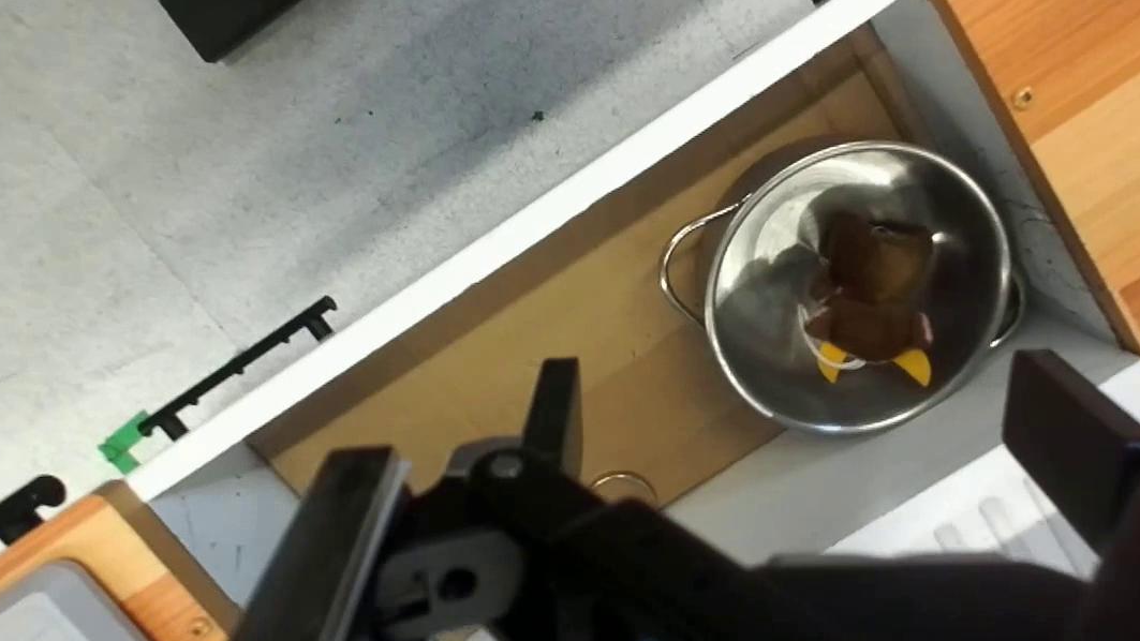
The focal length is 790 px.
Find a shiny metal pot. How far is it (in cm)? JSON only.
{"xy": [876, 178], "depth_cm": 31.8}
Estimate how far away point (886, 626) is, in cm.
8.2
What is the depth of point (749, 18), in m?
0.834
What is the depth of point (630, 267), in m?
0.346
